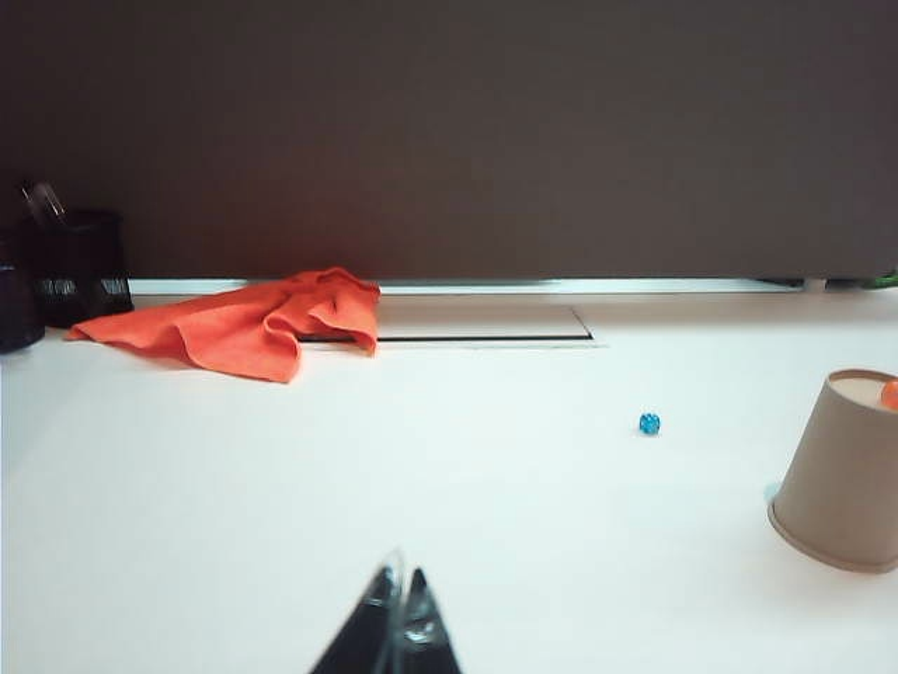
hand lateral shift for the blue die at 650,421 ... Right 6 inches
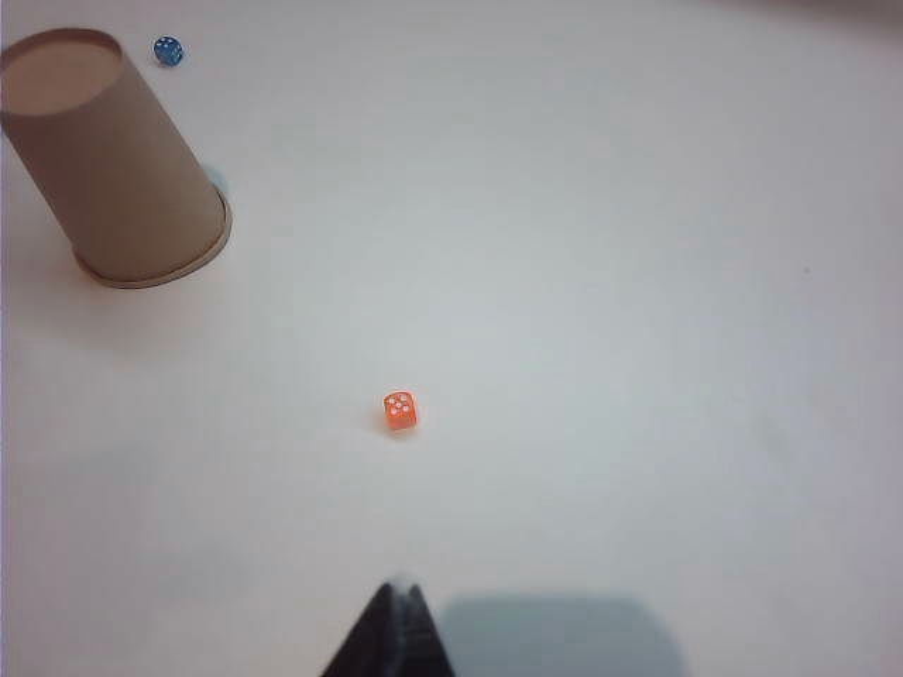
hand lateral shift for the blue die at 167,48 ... Left 7 inches
